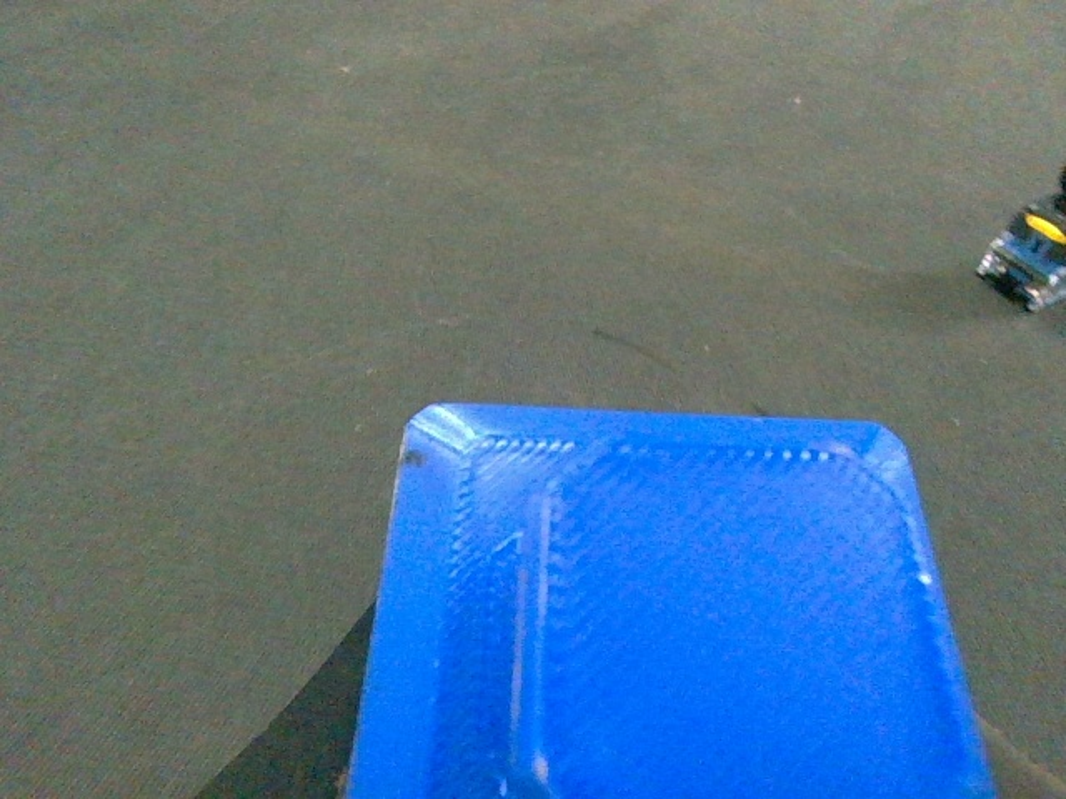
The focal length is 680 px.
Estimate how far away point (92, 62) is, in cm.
45.4
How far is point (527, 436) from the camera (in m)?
0.071
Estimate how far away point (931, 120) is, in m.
0.442
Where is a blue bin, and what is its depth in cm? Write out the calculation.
Pixel: (642, 606)
Edge pixels: (378, 601), (943, 601)
Apparent size = 943 − 378 = 565 px
Actual size ≈ 5.3 cm
Depth = focal length × actual size ÷ apparent size = 680 × 5.3 ÷ 565 = 6.4 cm
